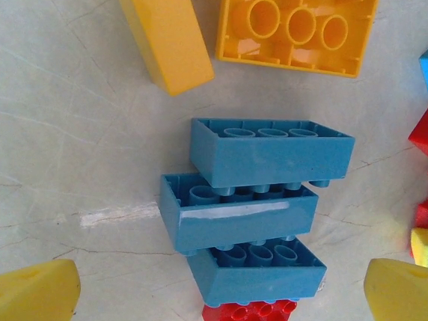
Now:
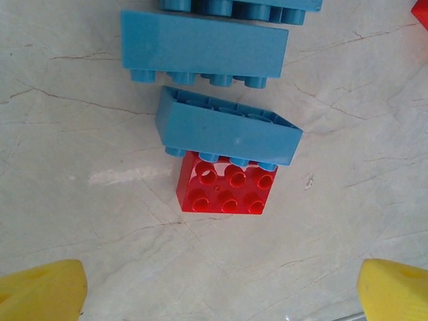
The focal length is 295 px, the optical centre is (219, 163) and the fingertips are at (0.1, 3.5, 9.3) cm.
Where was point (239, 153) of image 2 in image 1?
[270, 296]
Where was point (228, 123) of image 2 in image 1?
[264, 276]
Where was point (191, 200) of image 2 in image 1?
out of view
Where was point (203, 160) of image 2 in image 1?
[238, 305]
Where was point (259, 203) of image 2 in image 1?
out of view
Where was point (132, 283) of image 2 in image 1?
out of view
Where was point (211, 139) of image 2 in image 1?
[247, 292]
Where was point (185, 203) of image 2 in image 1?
out of view
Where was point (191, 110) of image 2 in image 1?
[233, 273]
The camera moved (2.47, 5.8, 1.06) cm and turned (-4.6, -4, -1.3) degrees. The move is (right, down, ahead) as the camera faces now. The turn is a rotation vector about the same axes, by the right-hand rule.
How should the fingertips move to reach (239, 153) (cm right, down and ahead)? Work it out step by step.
Same point in image 1: (270, 296)
Lens distortion: small
Without the rotation = (270, 296) rotated by (4.6, 4, 1.3) degrees = (287, 271)
Shift in y = 271 - 153 = 118 px
Pixels from centre = 271 - 163 = 108 px
Depth = (focal length · move down - pixels from centre · move ahead) / shift = (295 · 5.8 - 108 · 1.06) / 118 = (1711 - 114.48) / 118 = 1596.52 / 118 = 13.5 cm
Right of the camera = (x - centre x) · depth / focal length = (239 - 219) · 13.5 / 295 = 0.9 cm
Down from the camera = (y - centre y) · depth / focal length = (153 - 163) · 13.5 / 295 = -0.5 cm
Offset = (right, down, depth) - fingertips = (0.9, -0.5, 13.5) - (0.1, 3.5, 9.3) = (0.8, -4.0, 4.2) cm
If I closed now, would that point be between the fingertips? no
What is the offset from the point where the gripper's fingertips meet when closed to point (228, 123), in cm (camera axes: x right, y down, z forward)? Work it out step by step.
Same point in image 1: (264, 276)
Lens distortion: small
Without the rotation = (264, 276) rotated by (4.6, 4, 1.3) degrees = (282, 252)
Shift in y = 252 - 123 = 129 px
Pixels from centre = 252 - 163 = 89 px
Depth = (focal length · move down - pixels from centre · move ahead) / shift = (295 · 5.8 - 89 · 1.06) / 129 = (1711 - 94.34) / 129 = 1616.66 / 129 = 12.5 cm
Right of the camera = (x - centre x) · depth / focal length = (228 - 219) · 12.5 / 295 = 0.4 cm
Down from the camera = (y - centre y) · depth / focal length = (123 - 163) · 12.5 / 295 = -1.7 cm
Offset = (right, down, depth) - fingertips = (0.4, -1.7, 12.5) - (0.1, 3.5, 9.3) = (0.3, -5.2, 3.2) cm
If I closed now, would that point be between the fingertips? no
